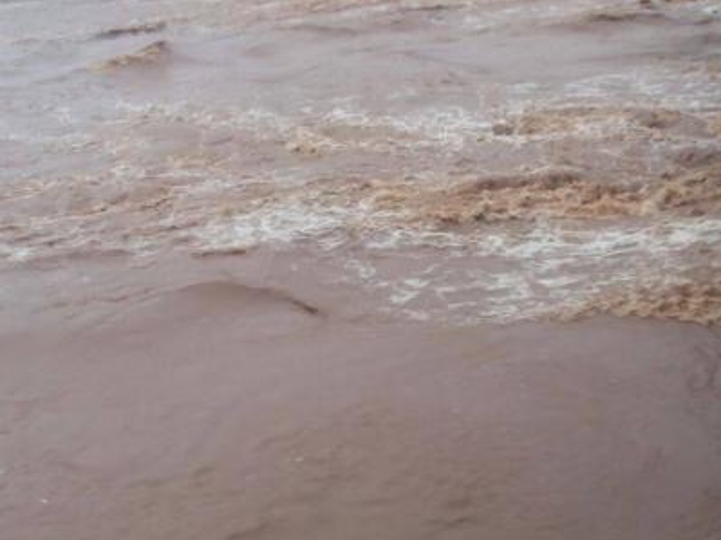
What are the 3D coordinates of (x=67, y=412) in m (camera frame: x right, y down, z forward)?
(-1.64, 0.80, 6.87)

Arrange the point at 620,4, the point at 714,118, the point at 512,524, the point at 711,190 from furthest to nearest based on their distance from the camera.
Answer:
the point at 620,4, the point at 714,118, the point at 711,190, the point at 512,524

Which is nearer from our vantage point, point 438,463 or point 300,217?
point 438,463

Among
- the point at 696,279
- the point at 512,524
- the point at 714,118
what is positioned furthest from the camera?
the point at 714,118

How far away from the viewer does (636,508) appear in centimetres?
527

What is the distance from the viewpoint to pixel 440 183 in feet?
34.2

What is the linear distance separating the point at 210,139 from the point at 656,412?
26.2ft

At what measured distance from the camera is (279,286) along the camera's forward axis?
8.32m

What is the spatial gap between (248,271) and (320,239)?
0.78m

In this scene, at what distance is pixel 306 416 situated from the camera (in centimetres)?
643

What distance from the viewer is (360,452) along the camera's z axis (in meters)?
5.99

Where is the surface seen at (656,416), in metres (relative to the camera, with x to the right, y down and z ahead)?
(1.50, 0.74, 6.04)

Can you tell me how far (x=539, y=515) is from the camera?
5311mm

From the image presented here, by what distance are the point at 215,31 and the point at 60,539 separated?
1709 centimetres

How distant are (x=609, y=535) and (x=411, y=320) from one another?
263 cm

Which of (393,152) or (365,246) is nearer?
(365,246)

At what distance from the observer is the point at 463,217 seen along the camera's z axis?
30.5 ft

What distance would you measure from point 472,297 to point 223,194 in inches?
149

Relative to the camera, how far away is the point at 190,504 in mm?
5741

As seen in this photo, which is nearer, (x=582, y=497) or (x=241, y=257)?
(x=582, y=497)

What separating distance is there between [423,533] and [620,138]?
674 cm

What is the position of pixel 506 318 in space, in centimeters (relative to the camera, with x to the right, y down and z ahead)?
(90, 30, 733)

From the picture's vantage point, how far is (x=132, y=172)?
1204cm
